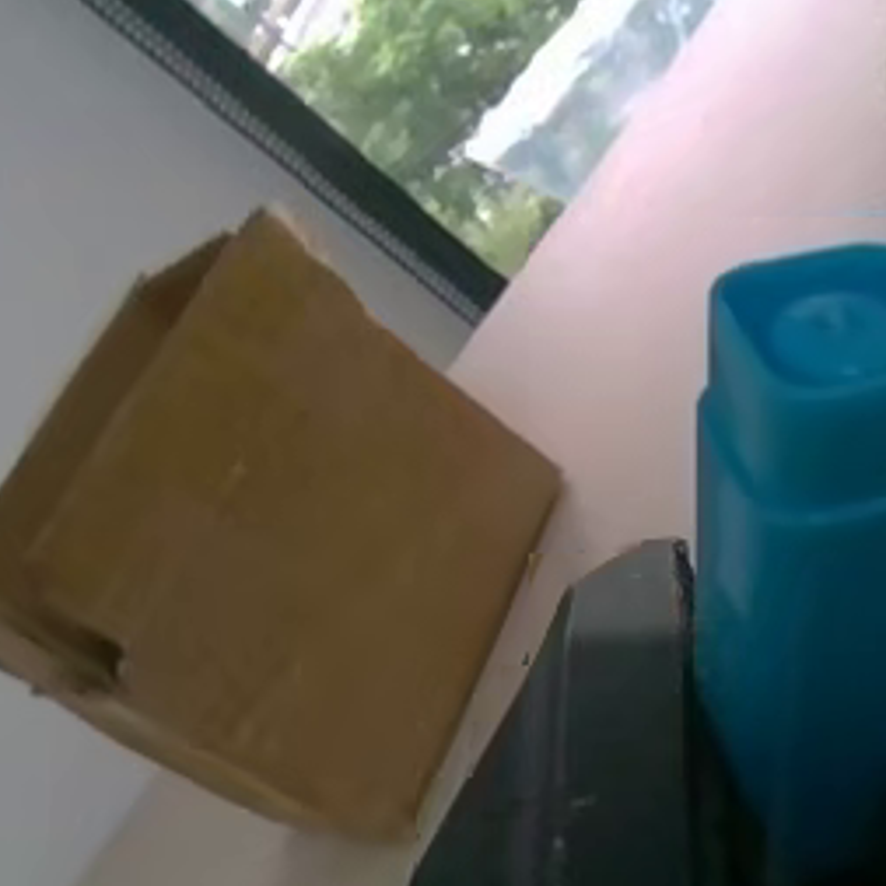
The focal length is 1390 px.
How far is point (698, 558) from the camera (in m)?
0.07
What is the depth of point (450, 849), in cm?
6.5
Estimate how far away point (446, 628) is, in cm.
42.0
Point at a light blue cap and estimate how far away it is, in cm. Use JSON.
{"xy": [828, 516], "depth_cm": 5.9}
